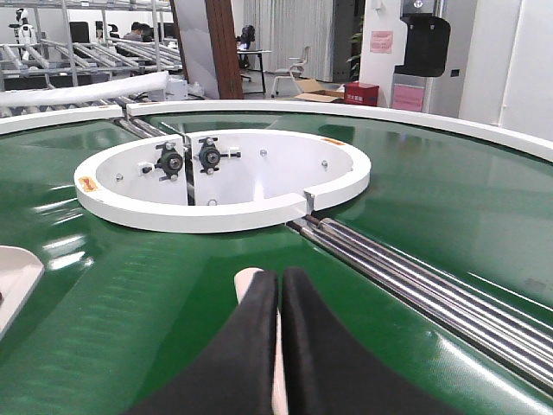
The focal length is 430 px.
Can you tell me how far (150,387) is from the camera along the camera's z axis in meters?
0.406

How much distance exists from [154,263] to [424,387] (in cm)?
38.6

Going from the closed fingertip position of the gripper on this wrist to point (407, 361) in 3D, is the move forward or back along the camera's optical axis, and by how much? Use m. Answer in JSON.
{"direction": "forward", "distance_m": 0.320}

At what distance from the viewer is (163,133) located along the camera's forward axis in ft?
4.485

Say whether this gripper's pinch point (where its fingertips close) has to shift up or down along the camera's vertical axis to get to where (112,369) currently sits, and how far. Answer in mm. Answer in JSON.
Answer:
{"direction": "down", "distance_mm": 144}

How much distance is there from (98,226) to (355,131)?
937 millimetres

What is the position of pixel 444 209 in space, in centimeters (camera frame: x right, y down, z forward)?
(32.1, 3.1, 81.6)

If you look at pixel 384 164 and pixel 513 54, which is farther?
pixel 513 54

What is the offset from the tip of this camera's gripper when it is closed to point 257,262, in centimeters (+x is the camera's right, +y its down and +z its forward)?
(-2.6, 7.0, 50.0)

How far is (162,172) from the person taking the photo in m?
1.126

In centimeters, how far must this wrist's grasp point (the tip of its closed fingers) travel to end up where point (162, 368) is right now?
35.8

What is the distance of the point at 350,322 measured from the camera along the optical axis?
1.635 feet

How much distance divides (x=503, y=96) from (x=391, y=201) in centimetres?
316.1

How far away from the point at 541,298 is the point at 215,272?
0.426 m

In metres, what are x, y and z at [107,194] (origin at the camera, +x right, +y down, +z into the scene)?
(-0.295, 0.002, 0.751)

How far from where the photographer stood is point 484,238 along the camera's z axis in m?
0.706

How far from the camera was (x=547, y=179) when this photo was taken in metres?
0.979

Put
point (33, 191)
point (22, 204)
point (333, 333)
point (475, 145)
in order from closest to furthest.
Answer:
point (333, 333), point (22, 204), point (33, 191), point (475, 145)

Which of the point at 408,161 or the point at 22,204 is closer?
the point at 22,204

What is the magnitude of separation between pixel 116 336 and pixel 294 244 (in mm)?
298

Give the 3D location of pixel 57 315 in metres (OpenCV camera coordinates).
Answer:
(-0.256, 0.143, 0.504)

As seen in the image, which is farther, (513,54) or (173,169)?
(513,54)

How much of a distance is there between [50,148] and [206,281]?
0.836 m

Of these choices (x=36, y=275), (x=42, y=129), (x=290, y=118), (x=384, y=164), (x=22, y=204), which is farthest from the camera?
(x=290, y=118)

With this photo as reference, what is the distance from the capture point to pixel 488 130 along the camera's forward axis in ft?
4.278

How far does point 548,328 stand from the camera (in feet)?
1.617

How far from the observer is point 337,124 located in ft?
5.037
